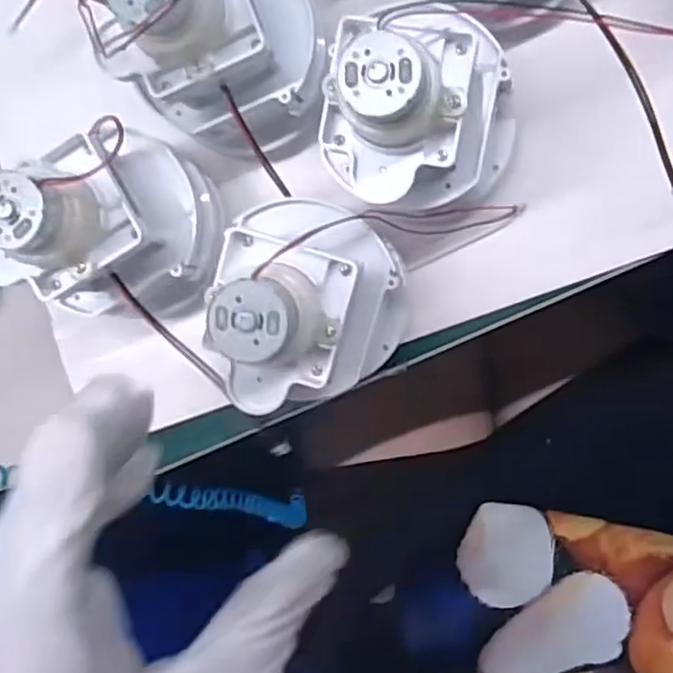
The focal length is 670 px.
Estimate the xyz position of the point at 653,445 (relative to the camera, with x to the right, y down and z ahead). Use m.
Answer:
(0.238, 0.080, 0.483)

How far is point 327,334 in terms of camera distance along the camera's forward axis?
0.209m

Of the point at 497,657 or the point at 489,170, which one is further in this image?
the point at 497,657

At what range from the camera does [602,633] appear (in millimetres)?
281

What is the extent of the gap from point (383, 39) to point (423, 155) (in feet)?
0.125

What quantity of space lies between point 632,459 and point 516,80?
0.339 meters

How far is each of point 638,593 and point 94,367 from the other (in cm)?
25.1

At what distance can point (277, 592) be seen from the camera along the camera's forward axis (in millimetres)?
166

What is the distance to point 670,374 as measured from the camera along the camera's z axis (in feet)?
1.567

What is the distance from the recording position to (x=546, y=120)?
24.9 centimetres

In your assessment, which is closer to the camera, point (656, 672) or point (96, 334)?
point (656, 672)

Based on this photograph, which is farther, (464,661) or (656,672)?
(464,661)

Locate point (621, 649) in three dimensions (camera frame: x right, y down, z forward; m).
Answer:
(0.117, 0.126, 0.273)

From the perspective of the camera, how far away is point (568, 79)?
0.243 m

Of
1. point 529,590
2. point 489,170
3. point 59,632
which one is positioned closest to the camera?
point 59,632

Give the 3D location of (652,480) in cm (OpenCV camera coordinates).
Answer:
(23.7, 10.6, 48.5)

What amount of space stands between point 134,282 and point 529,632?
0.732 feet

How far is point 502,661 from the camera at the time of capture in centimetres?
29.2

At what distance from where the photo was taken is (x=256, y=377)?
22.1cm

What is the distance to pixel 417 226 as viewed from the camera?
0.822 feet

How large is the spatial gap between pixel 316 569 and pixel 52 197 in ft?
0.439

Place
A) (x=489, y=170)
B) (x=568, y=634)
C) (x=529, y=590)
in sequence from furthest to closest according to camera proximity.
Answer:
(x=529, y=590) → (x=568, y=634) → (x=489, y=170)

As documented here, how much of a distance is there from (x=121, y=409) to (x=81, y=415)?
0.055ft
